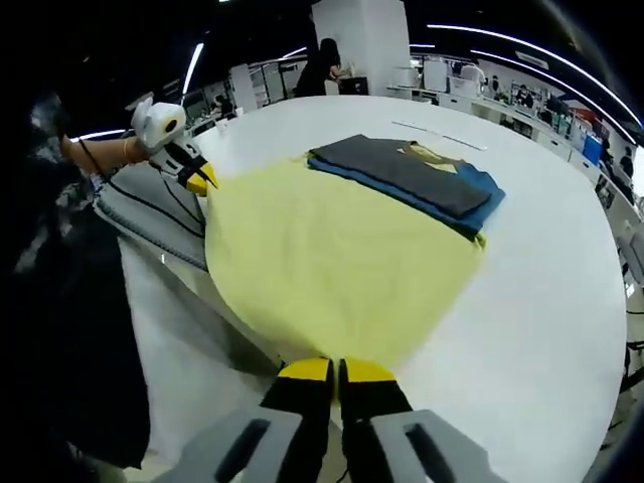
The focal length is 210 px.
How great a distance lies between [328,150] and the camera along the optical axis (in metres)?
0.368

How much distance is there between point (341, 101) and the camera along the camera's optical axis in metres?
0.982

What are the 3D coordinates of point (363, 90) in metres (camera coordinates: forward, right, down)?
(2.081, 0.402, -2.184)

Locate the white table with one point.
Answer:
[543, 272]

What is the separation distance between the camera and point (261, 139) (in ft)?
1.856

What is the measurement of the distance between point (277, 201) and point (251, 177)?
101mm

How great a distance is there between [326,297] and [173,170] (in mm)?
293

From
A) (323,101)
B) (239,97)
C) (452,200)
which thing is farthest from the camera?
(239,97)

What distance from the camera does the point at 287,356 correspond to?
126mm

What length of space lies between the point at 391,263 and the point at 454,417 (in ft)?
0.441

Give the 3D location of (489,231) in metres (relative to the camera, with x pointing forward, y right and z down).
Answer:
(0.202, 0.187, -0.032)

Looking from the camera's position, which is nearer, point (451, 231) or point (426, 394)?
point (426, 394)

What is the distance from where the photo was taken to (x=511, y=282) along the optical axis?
15.6cm

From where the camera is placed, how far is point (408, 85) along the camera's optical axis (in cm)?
182.9

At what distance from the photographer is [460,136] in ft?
1.444

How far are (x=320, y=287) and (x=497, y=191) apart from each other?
31.0 centimetres

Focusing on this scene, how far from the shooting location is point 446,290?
15.6cm

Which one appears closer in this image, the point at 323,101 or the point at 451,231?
the point at 451,231
